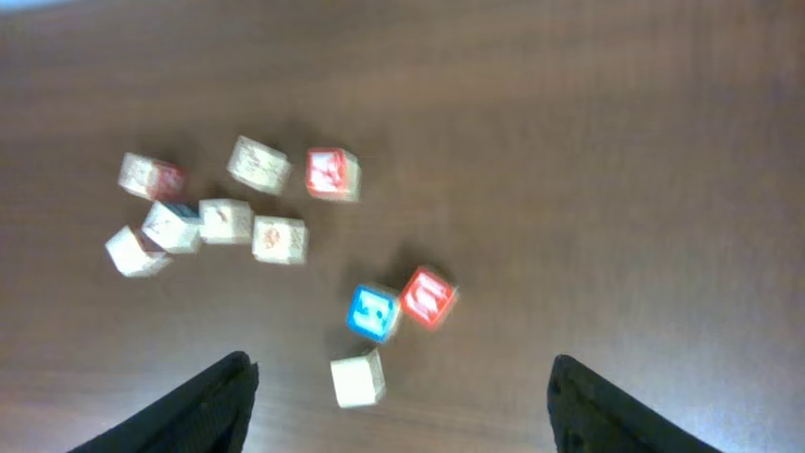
Q1. What does the red-A cube near (429, 296) measure across, in m? Answer in a sentence.
A1. It measures about 0.033 meters.

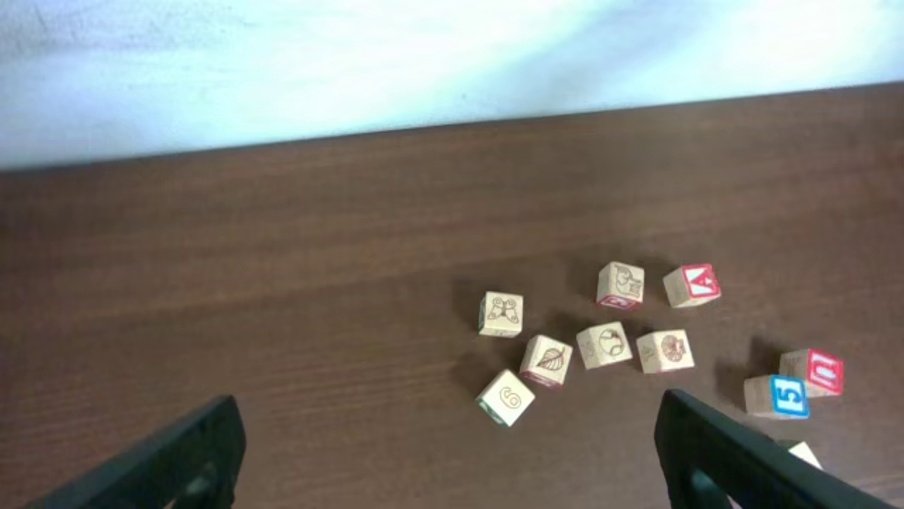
Q2. What does the pale shell block near (506, 396) measure across, in m? Answer in a sentence.
A2. It measures about 0.034 meters.

